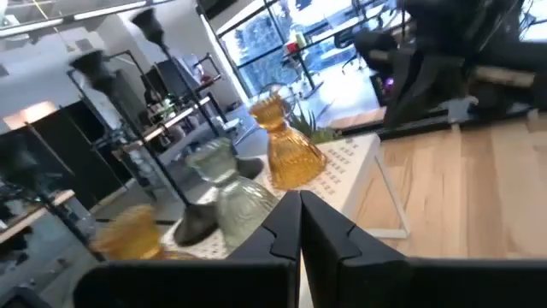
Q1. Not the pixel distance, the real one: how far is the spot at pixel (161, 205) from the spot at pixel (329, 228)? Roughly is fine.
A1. 369 centimetres

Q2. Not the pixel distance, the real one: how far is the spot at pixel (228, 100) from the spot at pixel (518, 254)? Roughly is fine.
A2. 513 centimetres

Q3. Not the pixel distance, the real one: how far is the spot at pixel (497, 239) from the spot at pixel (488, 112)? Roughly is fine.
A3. 29 centimetres

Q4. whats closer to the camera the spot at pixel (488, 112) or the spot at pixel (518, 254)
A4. The spot at pixel (518, 254)

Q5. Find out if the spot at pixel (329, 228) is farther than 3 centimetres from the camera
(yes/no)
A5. Yes

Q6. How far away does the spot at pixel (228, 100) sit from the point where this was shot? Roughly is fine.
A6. 516 centimetres

